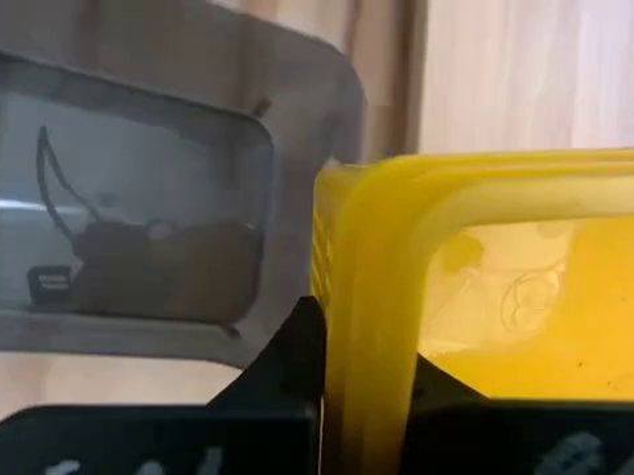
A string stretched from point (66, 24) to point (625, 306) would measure 0.27 meters.
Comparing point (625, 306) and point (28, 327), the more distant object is point (28, 327).
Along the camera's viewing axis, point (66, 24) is 0.20 meters out.
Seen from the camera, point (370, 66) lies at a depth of 0.28 meters.
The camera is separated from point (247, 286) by 0.24 meters.
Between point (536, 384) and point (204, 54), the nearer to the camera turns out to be point (536, 384).
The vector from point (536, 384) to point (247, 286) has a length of 0.15 meters.
